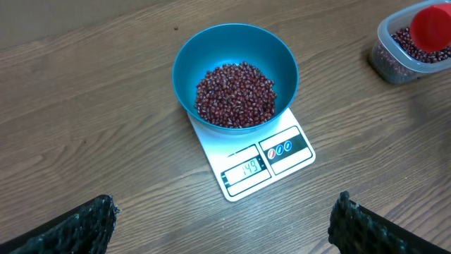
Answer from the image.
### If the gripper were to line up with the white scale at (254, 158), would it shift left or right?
For the white scale at (254, 158), it's right.

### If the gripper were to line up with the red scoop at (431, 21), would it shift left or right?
For the red scoop at (431, 21), it's right.

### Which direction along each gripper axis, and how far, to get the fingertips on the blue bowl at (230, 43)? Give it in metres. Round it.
It's 0.01 metres right, 0.03 metres up and 0.31 metres forward in the gripper's frame.

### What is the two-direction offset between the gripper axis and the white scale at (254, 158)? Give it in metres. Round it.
It's 0.04 metres right and 0.12 metres down.

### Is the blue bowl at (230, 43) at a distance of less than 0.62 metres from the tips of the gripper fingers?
Yes

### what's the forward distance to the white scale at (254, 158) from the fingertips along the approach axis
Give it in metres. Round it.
0.22 metres.

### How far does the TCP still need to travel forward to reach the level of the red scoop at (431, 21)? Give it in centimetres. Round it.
Roughly 29 centimetres.

